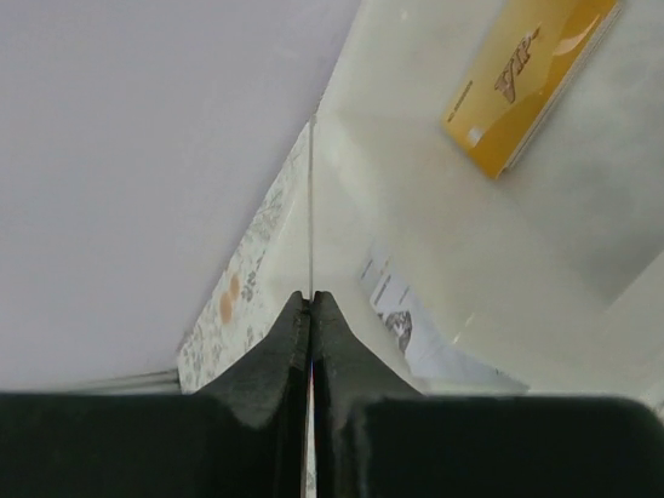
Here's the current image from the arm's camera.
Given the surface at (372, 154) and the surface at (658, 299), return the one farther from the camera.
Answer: the surface at (372, 154)
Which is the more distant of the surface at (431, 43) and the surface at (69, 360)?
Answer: the surface at (69, 360)
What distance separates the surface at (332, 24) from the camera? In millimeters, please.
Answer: 381 millimetres
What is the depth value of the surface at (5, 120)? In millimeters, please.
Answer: 362 millimetres
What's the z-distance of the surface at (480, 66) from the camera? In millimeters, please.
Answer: 270 millimetres
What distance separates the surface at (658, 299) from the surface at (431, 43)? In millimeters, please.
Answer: 158 millimetres
